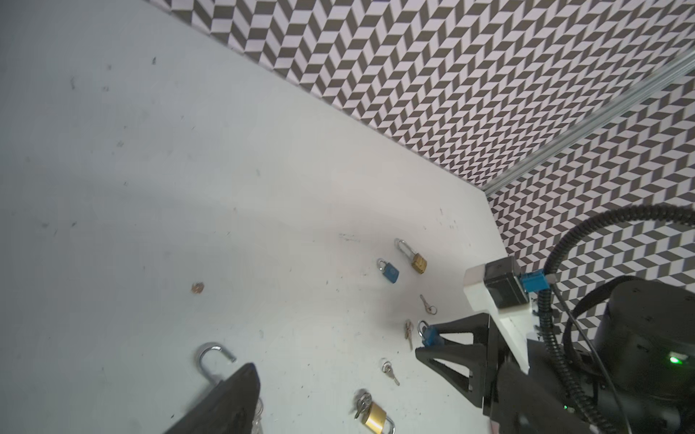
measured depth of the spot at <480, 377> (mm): 233
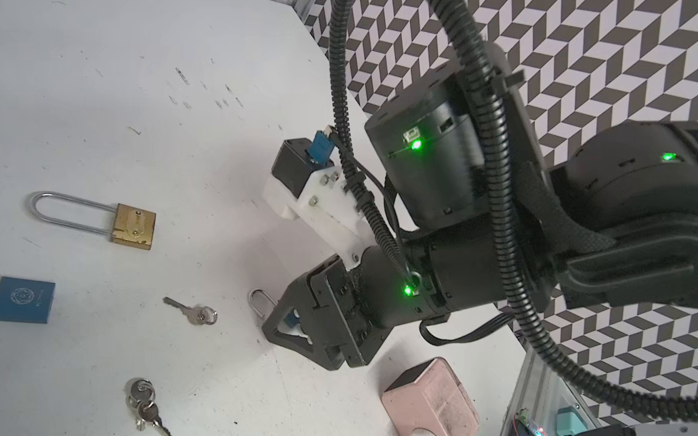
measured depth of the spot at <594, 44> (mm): 490
